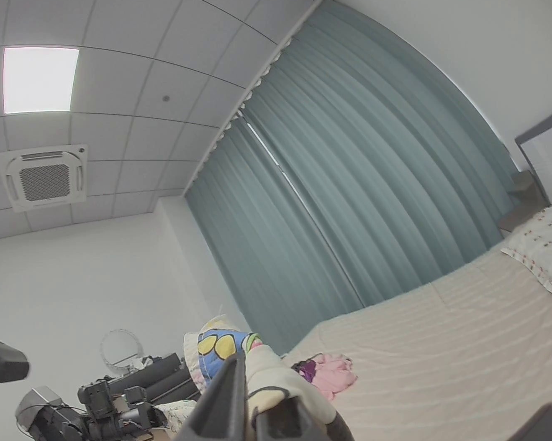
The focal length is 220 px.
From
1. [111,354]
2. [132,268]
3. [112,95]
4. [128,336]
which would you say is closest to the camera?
[112,95]

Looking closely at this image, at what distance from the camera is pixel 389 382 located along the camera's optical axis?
609 mm

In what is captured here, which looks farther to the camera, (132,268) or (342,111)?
(132,268)

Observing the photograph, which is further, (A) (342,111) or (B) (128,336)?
(B) (128,336)

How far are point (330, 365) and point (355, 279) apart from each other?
1.15 meters

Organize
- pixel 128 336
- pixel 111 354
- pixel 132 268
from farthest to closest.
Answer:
pixel 132 268, pixel 128 336, pixel 111 354

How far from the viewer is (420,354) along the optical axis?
0.66 m

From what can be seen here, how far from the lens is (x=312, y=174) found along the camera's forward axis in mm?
2056

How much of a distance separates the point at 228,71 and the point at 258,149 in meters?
0.90

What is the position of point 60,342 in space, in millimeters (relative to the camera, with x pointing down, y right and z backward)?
(1330, -2380, -1433)

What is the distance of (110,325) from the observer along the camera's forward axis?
194.6 centimetres

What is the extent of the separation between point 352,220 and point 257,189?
1118 mm

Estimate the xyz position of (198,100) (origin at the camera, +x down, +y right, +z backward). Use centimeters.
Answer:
(-131.4, -78.4, -208.1)

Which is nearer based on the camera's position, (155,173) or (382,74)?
(382,74)

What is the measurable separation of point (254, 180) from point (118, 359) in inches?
105.22

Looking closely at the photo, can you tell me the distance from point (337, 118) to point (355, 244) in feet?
3.63

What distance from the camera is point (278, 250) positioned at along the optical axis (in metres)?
2.40

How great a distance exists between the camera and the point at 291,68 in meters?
2.01

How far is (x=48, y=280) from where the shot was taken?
5.499 ft

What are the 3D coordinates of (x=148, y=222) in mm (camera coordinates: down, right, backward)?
(-5, -2061, -3135)

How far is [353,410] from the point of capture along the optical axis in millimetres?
557

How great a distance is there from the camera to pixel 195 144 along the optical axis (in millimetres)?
2636

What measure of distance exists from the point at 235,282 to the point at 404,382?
8.470 ft
